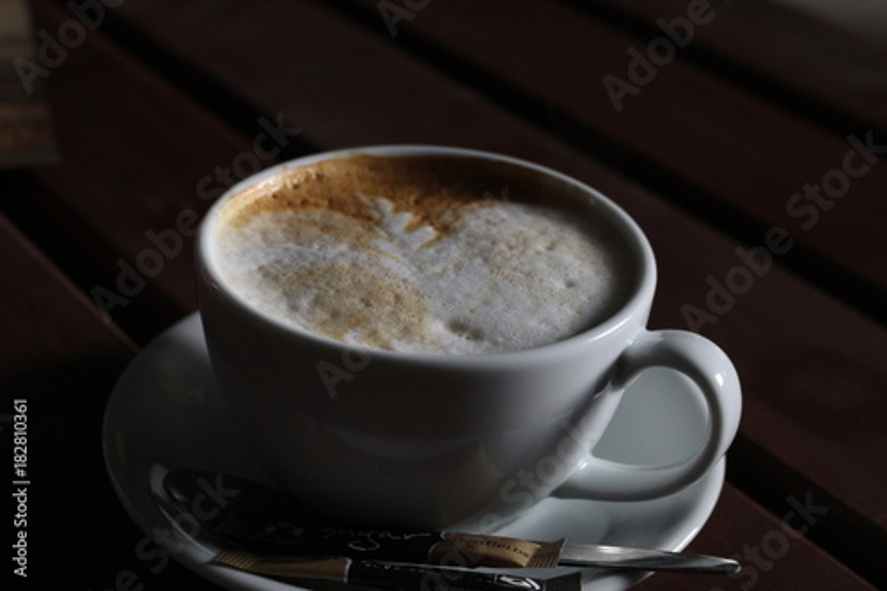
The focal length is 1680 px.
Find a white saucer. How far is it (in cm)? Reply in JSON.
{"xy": [204, 437], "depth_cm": 42.1}
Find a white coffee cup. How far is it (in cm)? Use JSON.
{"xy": [453, 401], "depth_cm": 36.5}
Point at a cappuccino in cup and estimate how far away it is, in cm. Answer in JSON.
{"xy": [437, 338], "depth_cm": 38.1}
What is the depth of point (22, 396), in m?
0.419
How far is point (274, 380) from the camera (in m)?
0.375
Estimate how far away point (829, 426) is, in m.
0.431
